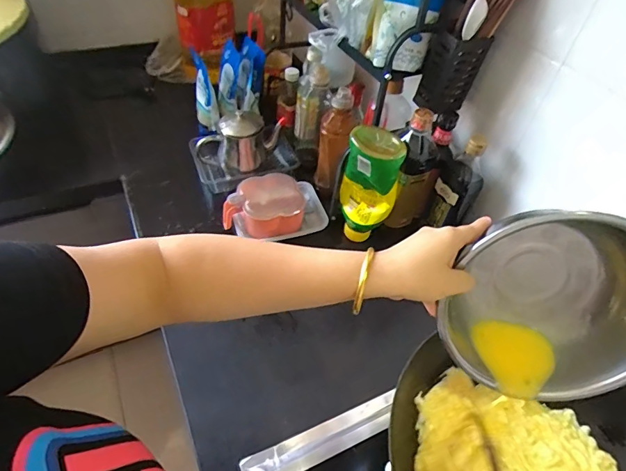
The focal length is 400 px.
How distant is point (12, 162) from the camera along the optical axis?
79.5 centimetres

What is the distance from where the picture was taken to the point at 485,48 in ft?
2.035

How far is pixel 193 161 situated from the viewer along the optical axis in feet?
2.965

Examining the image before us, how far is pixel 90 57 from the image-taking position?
1.068 meters

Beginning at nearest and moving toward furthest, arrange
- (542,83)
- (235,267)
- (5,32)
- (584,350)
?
(235,267), (584,350), (542,83), (5,32)

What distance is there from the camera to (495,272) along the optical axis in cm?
44.9

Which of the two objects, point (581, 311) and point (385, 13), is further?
point (385, 13)

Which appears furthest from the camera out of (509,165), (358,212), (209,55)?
(209,55)

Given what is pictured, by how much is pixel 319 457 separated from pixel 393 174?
0.430 m

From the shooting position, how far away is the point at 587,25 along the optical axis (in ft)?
1.705

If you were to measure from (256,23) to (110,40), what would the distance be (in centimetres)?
75.3

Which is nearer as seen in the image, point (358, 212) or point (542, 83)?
point (542, 83)

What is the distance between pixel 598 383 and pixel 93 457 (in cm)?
44.4

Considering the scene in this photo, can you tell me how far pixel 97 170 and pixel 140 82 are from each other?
424 mm

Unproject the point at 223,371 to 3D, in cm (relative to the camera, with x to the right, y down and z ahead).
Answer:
(-13.9, 21.1, 62.8)

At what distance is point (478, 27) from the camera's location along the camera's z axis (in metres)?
0.573

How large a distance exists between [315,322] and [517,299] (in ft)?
1.054

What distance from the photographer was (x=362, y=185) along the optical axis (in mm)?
719

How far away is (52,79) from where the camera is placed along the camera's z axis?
1022 mm

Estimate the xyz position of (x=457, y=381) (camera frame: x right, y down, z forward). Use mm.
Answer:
(185, 186, 518)

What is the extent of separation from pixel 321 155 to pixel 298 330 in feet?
1.214

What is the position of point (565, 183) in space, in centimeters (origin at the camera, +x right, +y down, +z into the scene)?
(39.5, -8.1, 63.4)

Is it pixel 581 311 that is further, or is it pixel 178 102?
pixel 178 102
